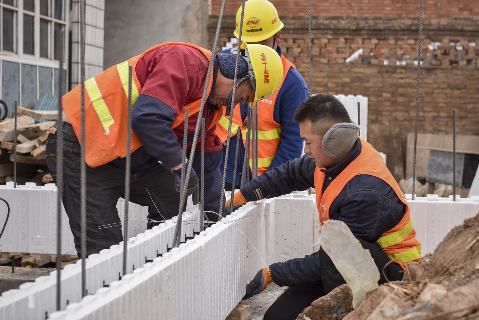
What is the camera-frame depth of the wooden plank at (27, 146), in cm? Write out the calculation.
Edge pixels: (16, 150), (41, 143)
Actual span parallel to the image plane ≈ 30.0 cm
Span in pixels = √((41 - 16)² + (150 - 143)²) = 26 px
Focal length ≈ 520 px
Distance = focal length · actual span / span in pixels = 520 · 30.0 / 26 = 600.0 cm
